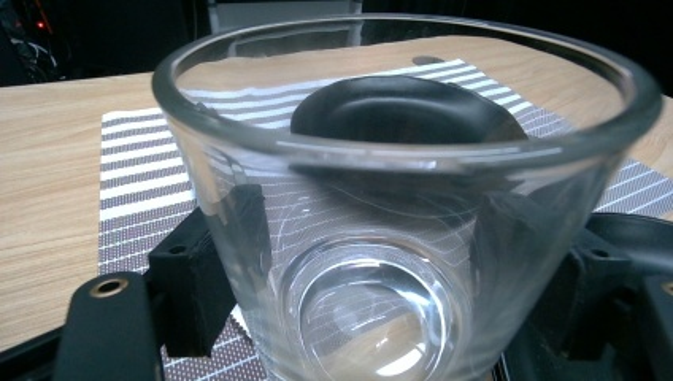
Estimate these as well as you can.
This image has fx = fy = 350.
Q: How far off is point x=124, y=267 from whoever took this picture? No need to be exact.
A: 8 inches
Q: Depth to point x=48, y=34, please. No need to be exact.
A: 55 inches
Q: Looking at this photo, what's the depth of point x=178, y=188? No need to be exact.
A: 10 inches
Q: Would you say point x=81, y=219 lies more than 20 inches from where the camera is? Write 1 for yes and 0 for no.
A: 0
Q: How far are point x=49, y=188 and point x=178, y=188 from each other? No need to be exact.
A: 4 inches
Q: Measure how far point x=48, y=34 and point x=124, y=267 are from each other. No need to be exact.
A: 68 inches
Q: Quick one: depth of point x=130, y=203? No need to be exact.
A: 9 inches
